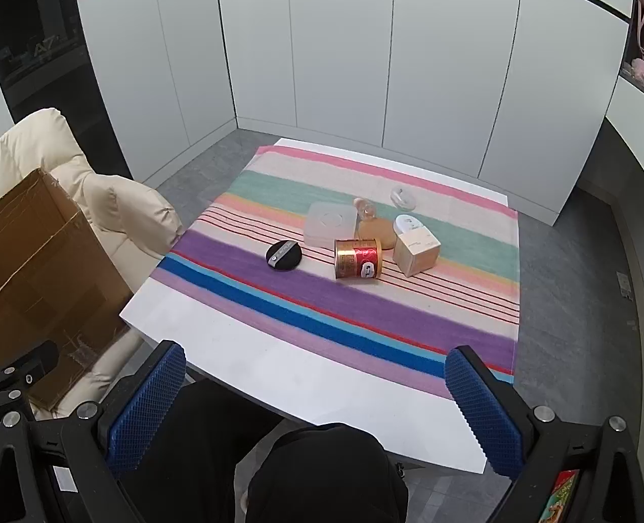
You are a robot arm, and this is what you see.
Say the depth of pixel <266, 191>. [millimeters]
585 millimeters
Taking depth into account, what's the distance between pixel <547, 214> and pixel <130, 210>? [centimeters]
155.8 centimeters
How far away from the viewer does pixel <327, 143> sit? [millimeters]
1536 millimeters
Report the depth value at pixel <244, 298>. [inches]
17.0 inches
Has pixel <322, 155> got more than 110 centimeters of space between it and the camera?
no
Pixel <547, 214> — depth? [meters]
1.162 meters
